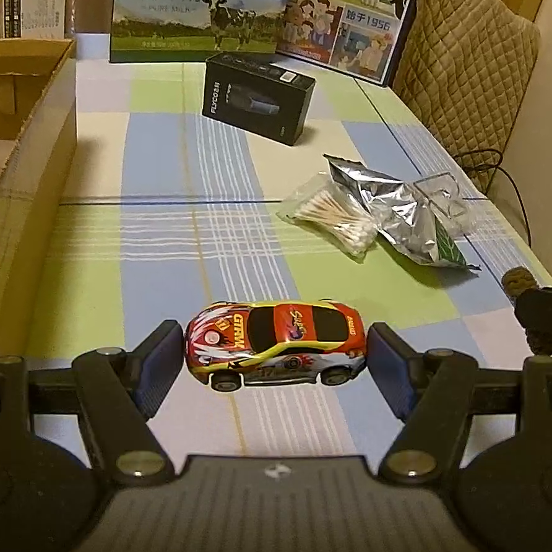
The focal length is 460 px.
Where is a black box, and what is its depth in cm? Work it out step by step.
Location: (262, 98)
Endpoints: (205, 79), (306, 113)
Size in pixels = sqrt((306 - 205)^2 + (113 - 79)^2) = 107 px
Actual size: about 13.0 cm
Depth = focal length * actual size / size in pixels = 460 * 13.0 / 107 = 55.9 cm
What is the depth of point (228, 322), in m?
0.139
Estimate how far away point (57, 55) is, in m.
0.390
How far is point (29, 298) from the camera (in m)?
0.298
